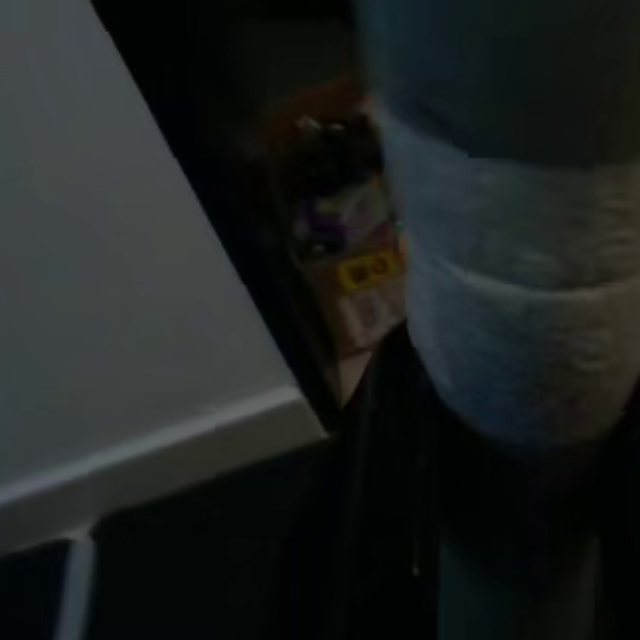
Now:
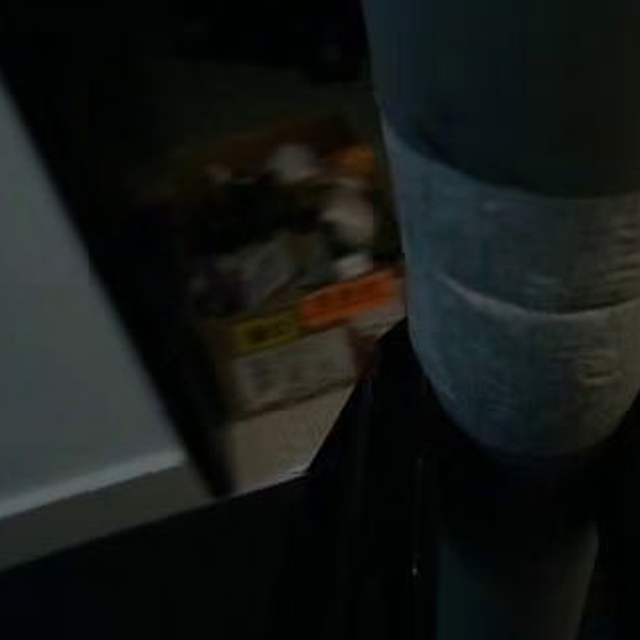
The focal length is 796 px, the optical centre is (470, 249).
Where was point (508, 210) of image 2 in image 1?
on the gripper
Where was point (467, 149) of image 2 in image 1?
on the gripper
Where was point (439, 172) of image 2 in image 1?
on the gripper
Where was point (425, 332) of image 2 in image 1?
on the gripper
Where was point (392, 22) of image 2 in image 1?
on the gripper
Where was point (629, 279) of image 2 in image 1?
on the gripper
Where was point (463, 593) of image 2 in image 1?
on the gripper
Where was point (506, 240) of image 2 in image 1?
on the gripper
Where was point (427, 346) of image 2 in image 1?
on the gripper
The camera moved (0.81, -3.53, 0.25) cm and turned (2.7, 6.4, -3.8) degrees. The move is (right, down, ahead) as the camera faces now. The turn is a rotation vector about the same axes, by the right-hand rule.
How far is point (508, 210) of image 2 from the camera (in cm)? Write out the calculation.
Match in image 1: it moves with the camera, so can't triangulate
Depth by eye ~ 5.6 cm
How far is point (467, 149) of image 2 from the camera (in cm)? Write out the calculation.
Match in image 1: it moves with the camera, so can't triangulate
Depth by eye ~ 5.5 cm
